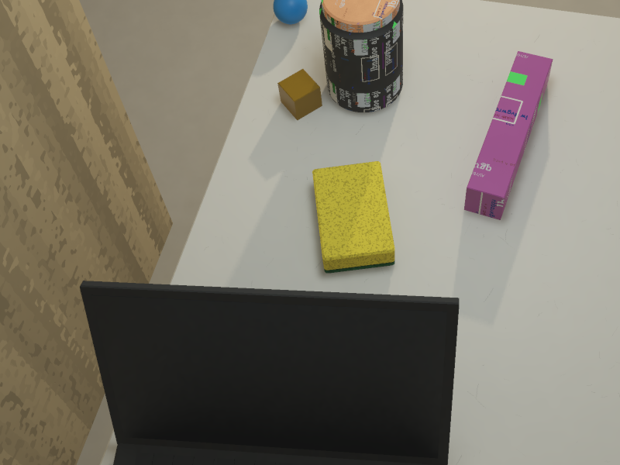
Query: Along the viewing direction, how far away is the box located at (508, 136)?
Result: 0.933m from the camera.
Query: Estimate the distance between the camera and the block located at (300, 94).
Result: It's roughly 0.997m from the lens.
Query: Work out how far the box located at (508, 136) is from the block located at (300, 94).
Result: They're about 0.234m apart.
Query: Which one is more in the foreground, the sponge located at (353, 217) or the spot at (131, 248)?
Result: It's the sponge located at (353, 217).
Query: Can you tell me which is farther away, the spot at (114, 356) or the spot at (58, 202)?
Result: Looks like the spot at (58, 202).
Query: depth from camera for the spot at (94, 359)
Result: Around 1.605m.
Query: Is the spot at (153, 416) nearer to the camera than the spot at (419, 306), or the other way round?
Result: The spot at (419, 306) is closest.
Query: Work out how far the spot at (365, 187) is from the camera's viewpoint.
Result: Close to 0.931m.
